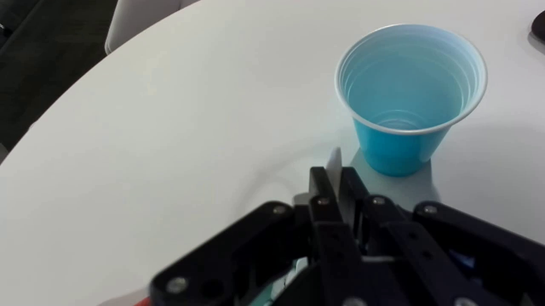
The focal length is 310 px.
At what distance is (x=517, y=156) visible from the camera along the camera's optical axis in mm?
287

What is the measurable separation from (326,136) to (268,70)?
0.131m

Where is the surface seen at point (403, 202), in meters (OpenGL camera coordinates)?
(0.121, -0.046, -0.295)

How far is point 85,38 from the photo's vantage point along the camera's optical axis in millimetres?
2194

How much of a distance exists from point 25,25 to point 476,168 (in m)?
3.237

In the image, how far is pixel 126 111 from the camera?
0.453 metres

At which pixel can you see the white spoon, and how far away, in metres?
[334,164], 0.172 metres

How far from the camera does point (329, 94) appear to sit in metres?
0.372

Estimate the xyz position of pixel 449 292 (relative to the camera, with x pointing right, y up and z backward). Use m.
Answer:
(0.041, -0.032, -0.073)

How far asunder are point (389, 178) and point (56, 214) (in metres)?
0.407

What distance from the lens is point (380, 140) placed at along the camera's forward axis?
0.228 meters

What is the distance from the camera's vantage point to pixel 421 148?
0.233 meters

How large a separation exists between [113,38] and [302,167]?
78.7 centimetres

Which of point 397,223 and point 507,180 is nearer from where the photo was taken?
point 397,223

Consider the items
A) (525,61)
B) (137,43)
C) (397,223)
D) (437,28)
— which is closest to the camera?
(397,223)

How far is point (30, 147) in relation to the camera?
474 mm

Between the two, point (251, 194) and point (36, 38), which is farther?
point (36, 38)

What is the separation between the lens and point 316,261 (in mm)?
92
